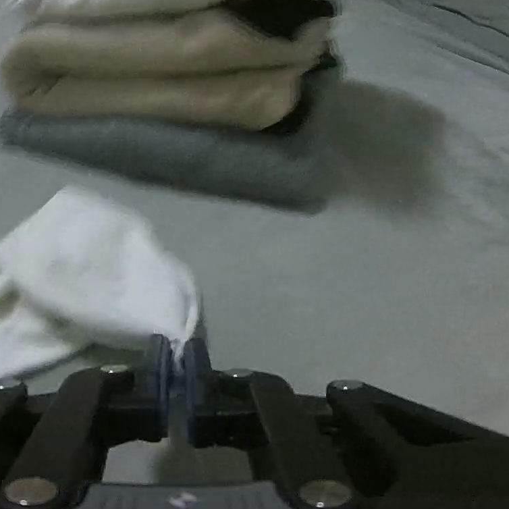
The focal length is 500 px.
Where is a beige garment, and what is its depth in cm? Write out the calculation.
Location: (202, 69)
Edges: (160, 118), (167, 19)
Size in the image = √((167 − 160)² + (118 − 19)²) = 99 px
Actual size ≈ 5.4 cm
Distance = focal length × actual size / size in the image = 500 × 5.4 / 99 = 27.3 cm
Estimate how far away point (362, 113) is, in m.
0.350
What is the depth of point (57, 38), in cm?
27.3
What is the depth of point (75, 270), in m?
0.187
